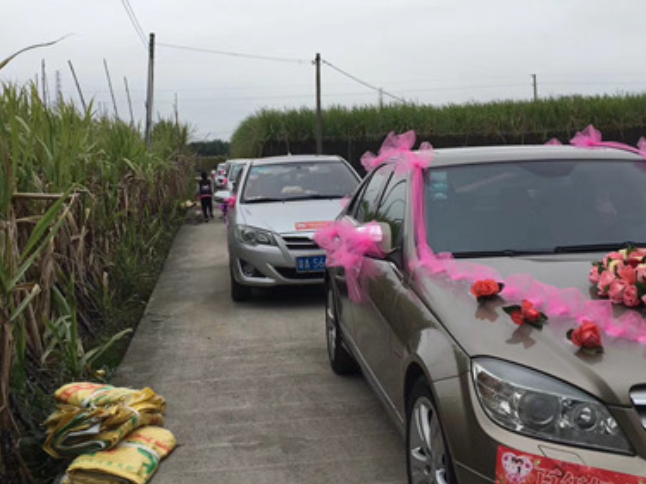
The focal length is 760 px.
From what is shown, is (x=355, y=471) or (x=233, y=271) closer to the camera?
(x=355, y=471)

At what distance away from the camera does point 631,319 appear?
8.00ft

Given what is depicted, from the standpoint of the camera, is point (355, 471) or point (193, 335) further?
point (193, 335)

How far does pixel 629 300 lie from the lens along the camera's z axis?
2.56 metres

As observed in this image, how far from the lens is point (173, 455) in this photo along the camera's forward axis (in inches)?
150

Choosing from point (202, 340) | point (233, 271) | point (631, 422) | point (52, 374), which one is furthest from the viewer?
point (233, 271)

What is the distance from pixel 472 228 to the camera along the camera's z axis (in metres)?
3.40

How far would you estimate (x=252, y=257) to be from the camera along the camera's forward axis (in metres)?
7.14

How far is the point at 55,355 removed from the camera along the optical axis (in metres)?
4.42

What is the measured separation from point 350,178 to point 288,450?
5.02 m

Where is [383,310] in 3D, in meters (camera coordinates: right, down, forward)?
(0.27, 0.31, 3.46)

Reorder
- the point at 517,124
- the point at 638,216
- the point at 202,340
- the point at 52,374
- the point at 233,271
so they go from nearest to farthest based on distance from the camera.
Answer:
the point at 638,216 < the point at 52,374 < the point at 202,340 < the point at 233,271 < the point at 517,124

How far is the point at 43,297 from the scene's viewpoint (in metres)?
4.13

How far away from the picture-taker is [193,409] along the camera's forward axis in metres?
4.49

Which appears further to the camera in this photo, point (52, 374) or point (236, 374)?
point (236, 374)

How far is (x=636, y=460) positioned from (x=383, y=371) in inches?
57.8

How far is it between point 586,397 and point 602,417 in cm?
7

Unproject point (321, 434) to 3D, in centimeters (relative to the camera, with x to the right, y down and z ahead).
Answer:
(-1, 102, 406)

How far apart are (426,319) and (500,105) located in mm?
27959

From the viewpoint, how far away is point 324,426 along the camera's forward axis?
4.18 metres

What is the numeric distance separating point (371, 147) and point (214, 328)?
2143 centimetres

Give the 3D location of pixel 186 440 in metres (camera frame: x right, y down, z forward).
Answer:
(-0.72, 1.04, 4.01)

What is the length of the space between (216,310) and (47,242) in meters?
3.66
